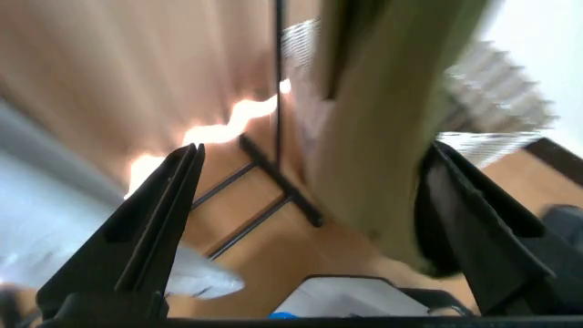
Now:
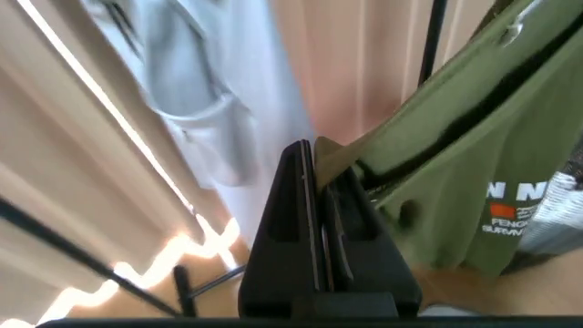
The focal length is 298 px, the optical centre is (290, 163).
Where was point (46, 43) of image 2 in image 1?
out of view
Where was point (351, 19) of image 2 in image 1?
out of view
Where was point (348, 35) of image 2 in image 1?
out of view
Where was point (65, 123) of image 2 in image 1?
out of view
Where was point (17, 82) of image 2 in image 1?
out of view
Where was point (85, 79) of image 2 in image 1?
out of view
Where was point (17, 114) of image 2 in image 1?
out of view
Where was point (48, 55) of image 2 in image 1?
out of view
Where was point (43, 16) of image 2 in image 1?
out of view
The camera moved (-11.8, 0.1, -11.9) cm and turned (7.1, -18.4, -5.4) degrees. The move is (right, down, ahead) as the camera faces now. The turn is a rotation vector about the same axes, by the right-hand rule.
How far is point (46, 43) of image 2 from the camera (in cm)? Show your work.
Match in image 1: out of view, so can't triangulate
Depth ≈ 42.4 cm
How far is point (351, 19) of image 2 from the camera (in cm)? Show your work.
Match in image 1: out of view, so can't triangulate
Depth ≈ 61.0 cm
